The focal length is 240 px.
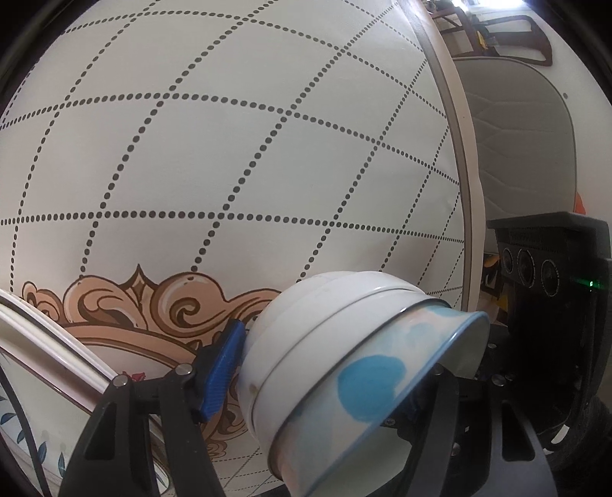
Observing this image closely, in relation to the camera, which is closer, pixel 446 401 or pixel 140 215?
pixel 446 401

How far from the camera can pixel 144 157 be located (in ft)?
0.261

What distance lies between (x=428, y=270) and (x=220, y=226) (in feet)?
0.606

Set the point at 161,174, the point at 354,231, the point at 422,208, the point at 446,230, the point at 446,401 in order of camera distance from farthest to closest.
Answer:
the point at 446,230 → the point at 422,208 → the point at 354,231 → the point at 161,174 → the point at 446,401

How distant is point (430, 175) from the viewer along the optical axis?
16.7 cm

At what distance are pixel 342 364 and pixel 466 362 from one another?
8.0cm

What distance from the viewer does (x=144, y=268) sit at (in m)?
0.094

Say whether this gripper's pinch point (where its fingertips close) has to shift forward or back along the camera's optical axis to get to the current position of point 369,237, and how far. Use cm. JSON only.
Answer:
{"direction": "forward", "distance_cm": 2.3}

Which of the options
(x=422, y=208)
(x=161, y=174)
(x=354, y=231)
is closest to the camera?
(x=161, y=174)

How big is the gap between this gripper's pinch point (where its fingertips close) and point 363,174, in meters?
0.095

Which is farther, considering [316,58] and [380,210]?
[380,210]

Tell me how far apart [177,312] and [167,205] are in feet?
0.183

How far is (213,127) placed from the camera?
0.090 meters

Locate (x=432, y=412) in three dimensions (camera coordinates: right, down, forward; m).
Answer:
(0.041, 0.049, 0.056)

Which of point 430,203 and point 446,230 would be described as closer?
point 430,203

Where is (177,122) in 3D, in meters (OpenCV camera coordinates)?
(-0.059, -0.063, 0.081)

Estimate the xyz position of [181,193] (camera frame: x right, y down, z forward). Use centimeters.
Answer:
(-5.8, -3.1, 9.4)

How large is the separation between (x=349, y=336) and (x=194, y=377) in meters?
0.063

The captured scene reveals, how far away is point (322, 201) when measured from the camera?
12.9cm

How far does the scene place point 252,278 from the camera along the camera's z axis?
0.404ft

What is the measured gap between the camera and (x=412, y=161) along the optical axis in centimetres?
15.3

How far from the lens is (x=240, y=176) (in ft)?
0.342

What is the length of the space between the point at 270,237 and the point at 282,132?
0.184 feet

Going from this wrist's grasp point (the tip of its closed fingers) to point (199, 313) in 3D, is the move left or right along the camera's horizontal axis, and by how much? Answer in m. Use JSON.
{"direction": "left", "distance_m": 0.058}

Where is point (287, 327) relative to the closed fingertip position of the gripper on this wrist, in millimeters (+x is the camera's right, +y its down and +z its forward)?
(-8, -6, -34)

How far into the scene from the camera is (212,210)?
0.338 feet

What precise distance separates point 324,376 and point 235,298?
71 millimetres
